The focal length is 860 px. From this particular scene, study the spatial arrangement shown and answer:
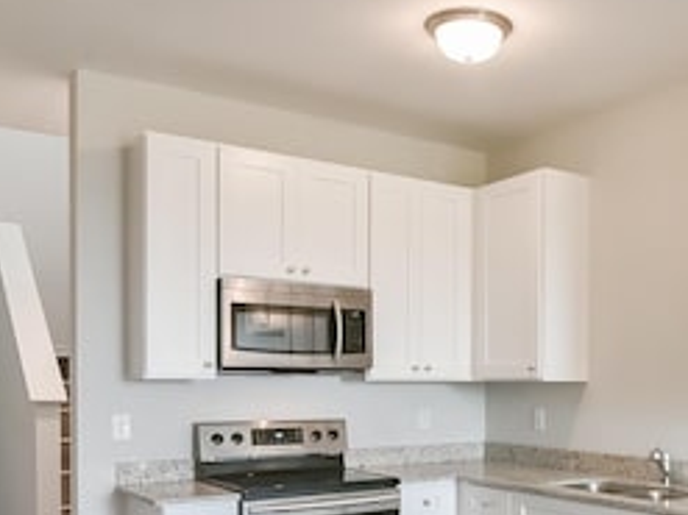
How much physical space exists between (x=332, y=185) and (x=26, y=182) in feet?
11.4

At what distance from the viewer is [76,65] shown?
4.21 metres

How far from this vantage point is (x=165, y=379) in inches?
160

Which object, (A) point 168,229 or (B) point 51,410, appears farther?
(B) point 51,410

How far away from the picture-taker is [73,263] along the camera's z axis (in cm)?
416

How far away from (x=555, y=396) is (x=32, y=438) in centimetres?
293

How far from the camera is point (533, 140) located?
4.82 metres

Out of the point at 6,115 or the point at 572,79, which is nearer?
the point at 572,79

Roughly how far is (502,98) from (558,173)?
449 mm

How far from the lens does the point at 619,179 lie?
13.6ft

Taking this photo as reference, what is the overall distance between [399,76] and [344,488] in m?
1.85

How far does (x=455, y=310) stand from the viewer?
4551 mm

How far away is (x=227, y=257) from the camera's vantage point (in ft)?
13.3

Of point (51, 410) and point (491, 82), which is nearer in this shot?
point (491, 82)

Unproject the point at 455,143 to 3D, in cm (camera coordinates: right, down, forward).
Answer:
(66, -65, 510)

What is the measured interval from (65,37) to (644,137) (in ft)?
8.17

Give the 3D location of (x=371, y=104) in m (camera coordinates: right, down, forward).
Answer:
(0.17, -0.74, 4.46)

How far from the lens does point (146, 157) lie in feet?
13.1

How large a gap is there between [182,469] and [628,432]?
2.10 metres

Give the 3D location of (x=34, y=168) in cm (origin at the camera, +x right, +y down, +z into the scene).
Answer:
(-215, -59, 706)

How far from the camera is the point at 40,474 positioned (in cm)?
508
